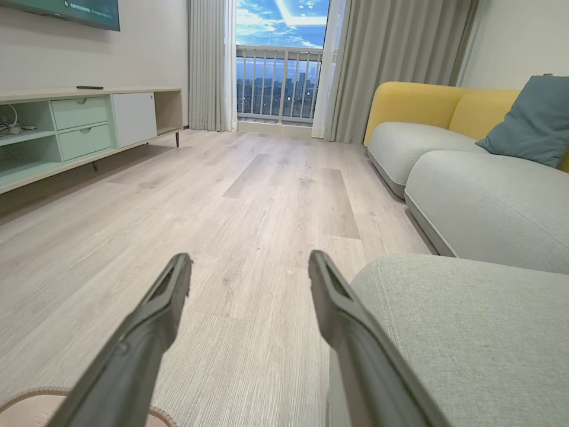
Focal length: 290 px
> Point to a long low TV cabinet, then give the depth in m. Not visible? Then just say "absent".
x=17, y=136, 1.08 m
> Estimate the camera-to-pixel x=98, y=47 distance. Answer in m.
Approximately 1.84 m.
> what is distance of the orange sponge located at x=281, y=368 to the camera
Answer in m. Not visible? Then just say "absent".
absent
